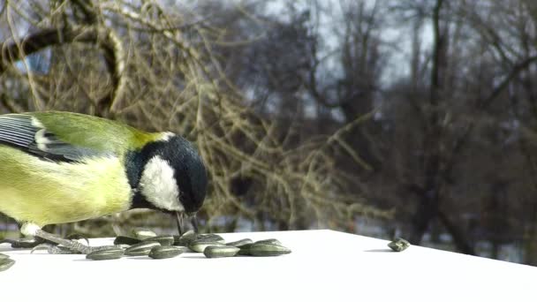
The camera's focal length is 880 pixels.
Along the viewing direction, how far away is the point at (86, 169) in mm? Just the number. 257
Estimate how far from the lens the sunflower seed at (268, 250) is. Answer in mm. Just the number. 244
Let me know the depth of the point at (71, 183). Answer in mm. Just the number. 256
